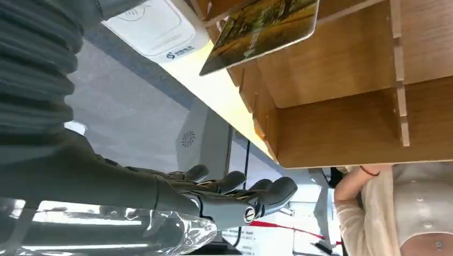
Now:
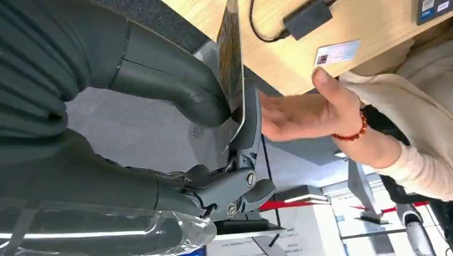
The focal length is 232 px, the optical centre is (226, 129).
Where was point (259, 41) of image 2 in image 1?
hidden
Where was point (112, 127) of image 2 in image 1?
[105, 99]
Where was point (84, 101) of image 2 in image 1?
[84, 68]
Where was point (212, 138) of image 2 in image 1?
[198, 153]
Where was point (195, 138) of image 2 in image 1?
[183, 146]
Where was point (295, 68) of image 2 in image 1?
hidden
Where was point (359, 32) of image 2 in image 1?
hidden
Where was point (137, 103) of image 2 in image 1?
[136, 85]
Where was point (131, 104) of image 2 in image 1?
[130, 84]
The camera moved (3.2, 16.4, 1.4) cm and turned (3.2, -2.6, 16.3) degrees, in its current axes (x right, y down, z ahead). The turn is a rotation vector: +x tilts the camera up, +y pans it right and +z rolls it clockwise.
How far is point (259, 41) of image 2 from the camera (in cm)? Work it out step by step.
In image 1: hidden, so can't triangulate
Depth: about 43.8 cm
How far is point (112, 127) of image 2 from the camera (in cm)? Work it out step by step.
In image 1: (105, 99)
Lens distortion: small
Without the rotation = (105, 99) rotated by (-3.2, 2.6, -16.3) degrees = (117, 145)
Shift in y = 145 - 127 = 18 px
Pixels from centre = 145 - 129 = 16 px
Depth = (focal length * move down - pixels from centre * move ahead) / shift = (232 * 16.4 - 16 * 1.4) / 18 = (3804.8 - 22.4) / 18 = 3782.4 / 18 = 210.1 cm
